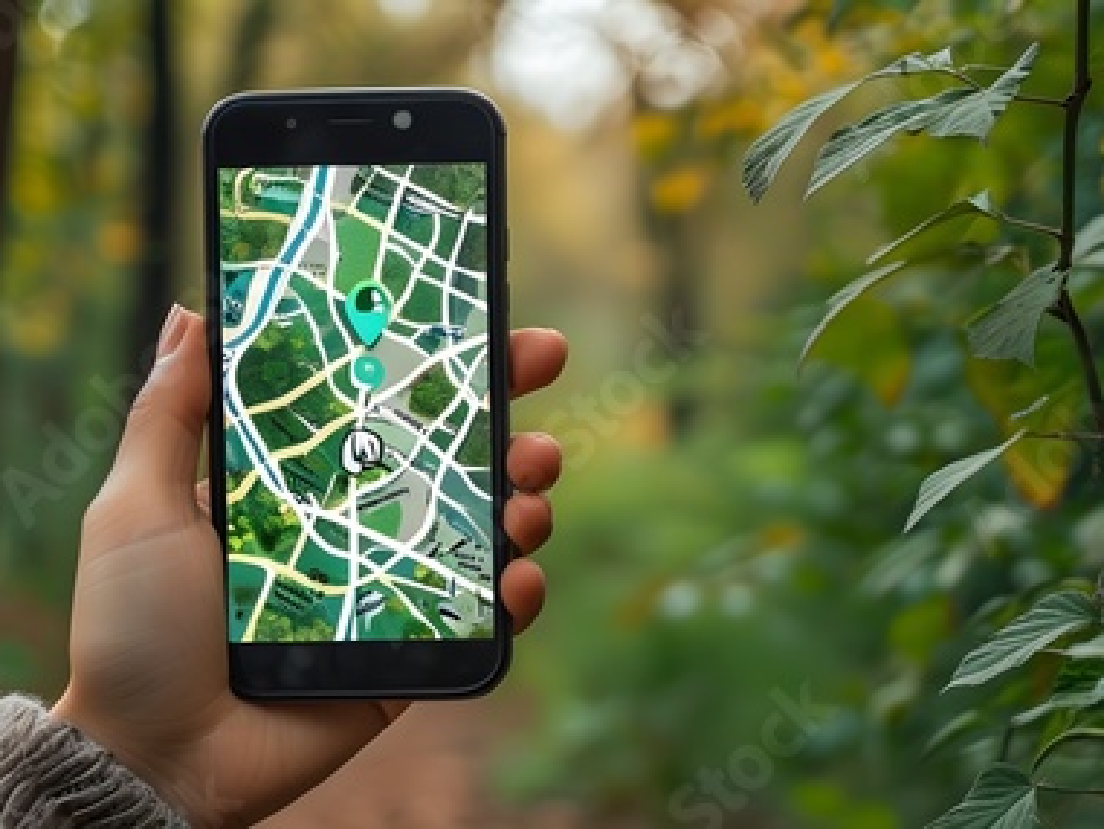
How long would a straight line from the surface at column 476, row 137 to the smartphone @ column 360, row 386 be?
around 6.6 centimeters
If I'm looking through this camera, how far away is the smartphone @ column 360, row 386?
around 69.1 centimeters
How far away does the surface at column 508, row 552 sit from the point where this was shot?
around 69.1 centimeters
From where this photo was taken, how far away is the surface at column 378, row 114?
around 69.5 centimeters
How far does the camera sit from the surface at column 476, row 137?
around 69.6 centimeters
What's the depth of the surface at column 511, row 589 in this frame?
around 68.3 centimeters
